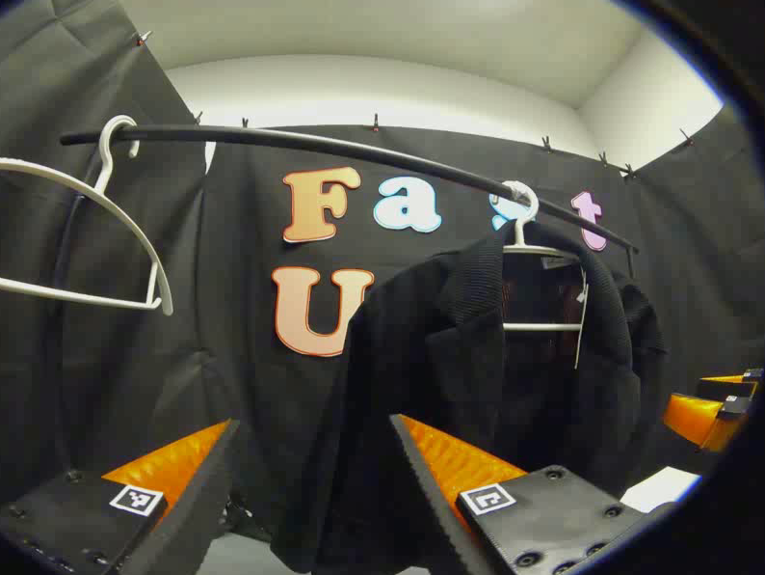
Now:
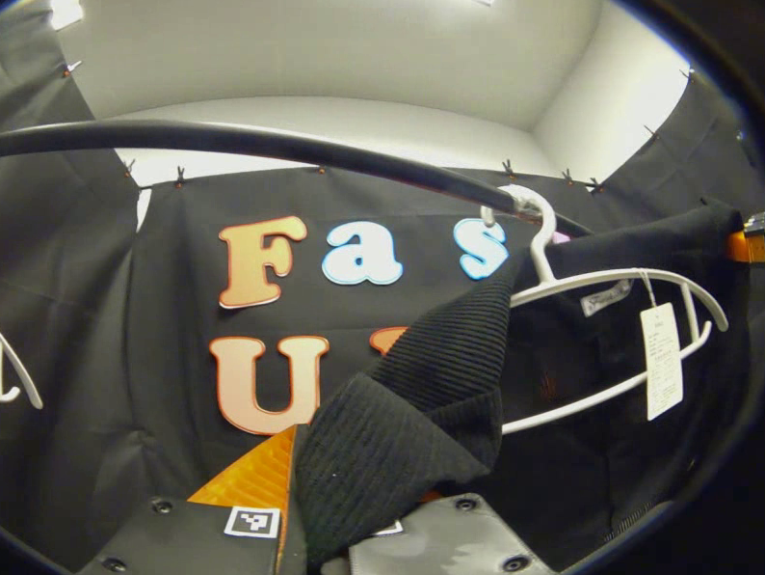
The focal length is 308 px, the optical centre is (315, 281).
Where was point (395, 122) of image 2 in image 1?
[446, 85]
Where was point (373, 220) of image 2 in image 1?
[419, 177]
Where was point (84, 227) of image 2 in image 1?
[163, 171]
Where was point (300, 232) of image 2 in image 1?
[355, 181]
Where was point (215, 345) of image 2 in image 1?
[276, 274]
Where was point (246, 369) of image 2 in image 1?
[302, 296]
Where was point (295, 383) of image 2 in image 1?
[343, 309]
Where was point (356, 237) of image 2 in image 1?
[403, 190]
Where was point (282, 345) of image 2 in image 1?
[335, 276]
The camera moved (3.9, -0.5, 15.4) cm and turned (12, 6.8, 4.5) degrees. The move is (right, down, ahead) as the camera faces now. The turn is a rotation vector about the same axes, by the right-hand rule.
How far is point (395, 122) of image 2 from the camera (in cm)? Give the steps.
Same point in image 1: (446, 85)
Lens distortion: too large to triangulate
Estimated depth ≈ 146.6 cm
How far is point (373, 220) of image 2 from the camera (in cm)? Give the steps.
Same point in image 1: (419, 177)
Lens distortion: too large to triangulate
Estimated depth ≈ 89.3 cm
